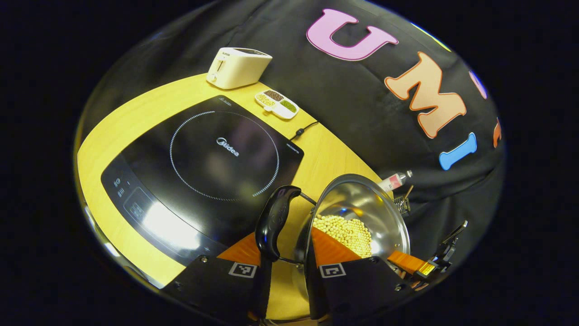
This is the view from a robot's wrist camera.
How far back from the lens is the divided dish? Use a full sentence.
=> From where the picture was taken, the divided dish is about 45.7 centimeters away.
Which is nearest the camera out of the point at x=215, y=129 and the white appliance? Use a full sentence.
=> The nearer to the camera, of the point at x=215, y=129 and the white appliance, is the point at x=215, y=129.
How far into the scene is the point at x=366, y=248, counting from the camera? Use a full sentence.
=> The distance between the lens and the point at x=366, y=248 is 20.1 centimeters.
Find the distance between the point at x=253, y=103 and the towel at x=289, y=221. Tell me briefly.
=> I can't tell, because I don't see any towel.
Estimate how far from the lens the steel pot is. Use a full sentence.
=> The steel pot lies at roughly 23.4 centimeters from the camera.
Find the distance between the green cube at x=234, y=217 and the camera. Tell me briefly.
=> I can't find the green cube in this picture.
